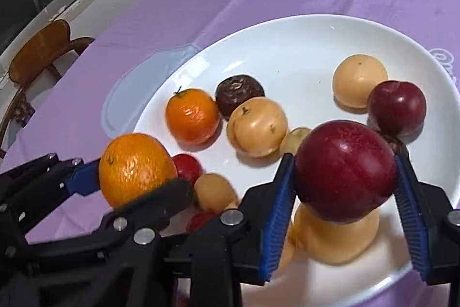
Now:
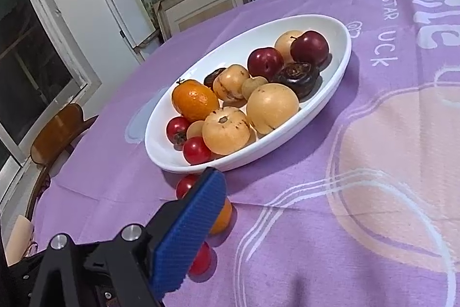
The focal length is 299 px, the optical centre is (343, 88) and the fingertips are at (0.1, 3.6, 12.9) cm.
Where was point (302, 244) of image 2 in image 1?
out of view
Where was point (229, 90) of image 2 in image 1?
[249, 147]
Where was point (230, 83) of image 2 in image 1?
[254, 135]
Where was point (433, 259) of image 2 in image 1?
out of view
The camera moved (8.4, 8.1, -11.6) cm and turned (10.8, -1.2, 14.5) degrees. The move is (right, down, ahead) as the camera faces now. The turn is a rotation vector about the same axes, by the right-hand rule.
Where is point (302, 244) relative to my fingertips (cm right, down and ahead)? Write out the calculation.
Same point in image 1: out of view, so can't triangulate
Depth ≈ 17.0 cm
Right of the camera ≈ -2.6 cm
Down from the camera ≈ 9.9 cm
From the fingertips = (right, down, depth) - fingertips = (-2.6, 9.9, 17.0) - (0.1, 3.6, 12.9) = (-2.7, 6.3, 4.1) cm
Between the fingers? no
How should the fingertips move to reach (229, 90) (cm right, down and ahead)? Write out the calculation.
Same point in image 1: (249, 147)
Lens distortion: small
Corrected for the turn = (249, 147) rotated by (-10.8, 1.2, -14.5) degrees = (276, 230)
Parallax in y = 230 - 90 = 140 px
Pixels from centre = 230 - 88 = 142 px
Depth = (focal length × move down - pixels from centre × move ahead) / parallax = (299 × 8.1 - 142 × (-11.6)) / 140 = (2421.9 - (-1647.2)) / 140 = 4069.1 / 140 = 29.1 cm
Right of the camera ≈ -11.7 cm
Down from the camera ≈ 0.3 cm
From the fingertips = (right, down, depth) - fingertips = (-11.7, 0.3, 29.1) - (0.1, 3.6, 12.9) = (-11.8, -3.3, 16.2) cm
Between the fingers? no
